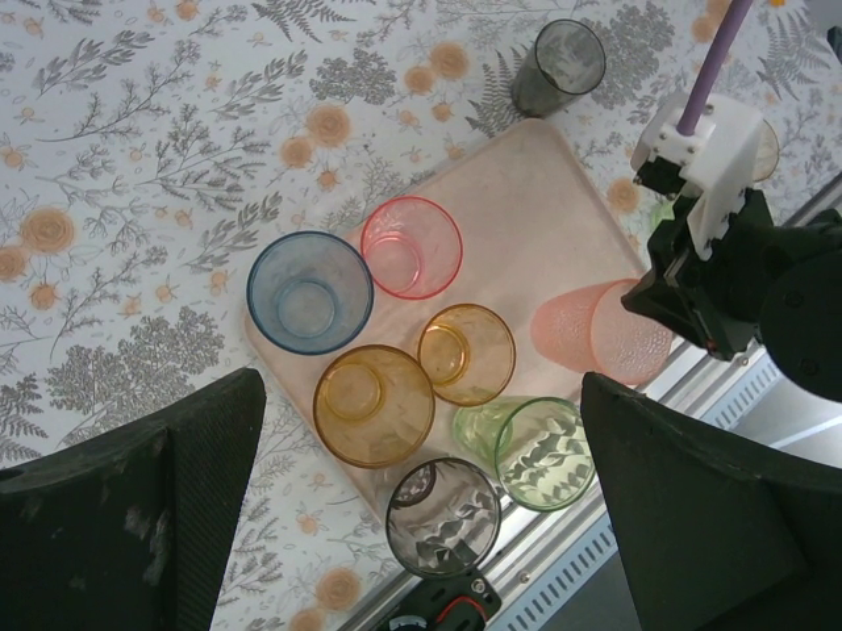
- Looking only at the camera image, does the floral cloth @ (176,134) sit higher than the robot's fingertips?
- yes
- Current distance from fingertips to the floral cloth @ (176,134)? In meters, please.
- 0.423m
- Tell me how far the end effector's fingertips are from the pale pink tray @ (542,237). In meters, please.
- 0.423m
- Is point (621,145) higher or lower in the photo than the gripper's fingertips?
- higher
